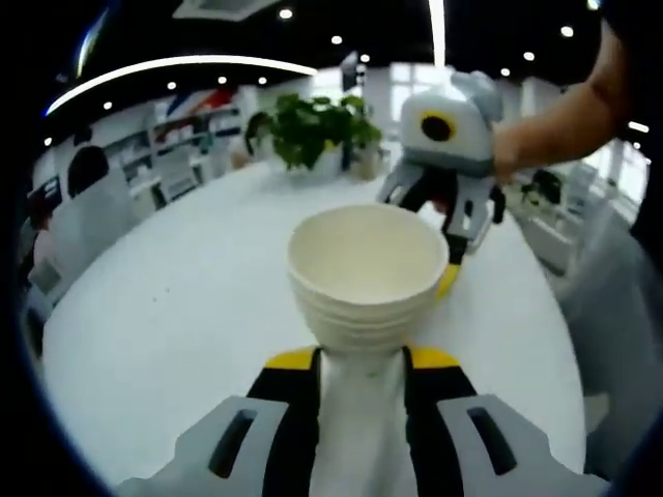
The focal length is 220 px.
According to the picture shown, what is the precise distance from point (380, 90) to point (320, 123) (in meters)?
5.40

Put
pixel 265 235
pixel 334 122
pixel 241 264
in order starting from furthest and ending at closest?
pixel 334 122 → pixel 265 235 → pixel 241 264

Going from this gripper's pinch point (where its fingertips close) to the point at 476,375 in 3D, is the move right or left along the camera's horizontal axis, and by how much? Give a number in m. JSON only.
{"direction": "right", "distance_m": 0.120}

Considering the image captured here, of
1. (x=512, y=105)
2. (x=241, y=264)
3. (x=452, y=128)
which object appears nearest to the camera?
(x=452, y=128)

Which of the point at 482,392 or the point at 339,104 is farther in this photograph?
the point at 339,104

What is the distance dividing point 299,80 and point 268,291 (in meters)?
6.71

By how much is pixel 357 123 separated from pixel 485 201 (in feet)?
1.77

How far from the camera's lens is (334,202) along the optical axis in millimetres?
515

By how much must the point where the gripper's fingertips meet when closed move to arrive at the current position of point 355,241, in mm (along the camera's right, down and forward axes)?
(4, -58, 4)

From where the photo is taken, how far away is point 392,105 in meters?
4.49

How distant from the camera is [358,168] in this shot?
670 millimetres

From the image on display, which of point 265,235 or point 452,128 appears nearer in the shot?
point 452,128

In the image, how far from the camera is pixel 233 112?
13.915ft

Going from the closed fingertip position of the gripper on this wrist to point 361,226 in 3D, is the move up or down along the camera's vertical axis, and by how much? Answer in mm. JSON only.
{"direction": "up", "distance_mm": 67}

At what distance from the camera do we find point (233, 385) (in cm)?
16.1

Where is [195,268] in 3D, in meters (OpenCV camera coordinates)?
(-0.277, 0.025, 0.314)

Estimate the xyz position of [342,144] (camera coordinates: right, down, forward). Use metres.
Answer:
(-0.036, -0.345, 0.632)

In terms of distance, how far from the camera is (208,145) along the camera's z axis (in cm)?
299.6

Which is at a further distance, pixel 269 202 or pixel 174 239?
pixel 269 202

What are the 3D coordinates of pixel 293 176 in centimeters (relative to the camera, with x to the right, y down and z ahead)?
(-21.9, -28.4, 74.9)

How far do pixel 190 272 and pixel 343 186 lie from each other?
1.516 feet

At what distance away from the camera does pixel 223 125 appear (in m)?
4.14

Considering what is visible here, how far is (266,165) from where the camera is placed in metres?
1.03

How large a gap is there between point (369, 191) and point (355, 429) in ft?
1.78

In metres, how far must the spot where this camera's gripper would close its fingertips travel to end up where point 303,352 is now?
0.03

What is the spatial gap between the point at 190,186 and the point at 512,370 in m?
2.96

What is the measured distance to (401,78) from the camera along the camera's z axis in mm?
4018
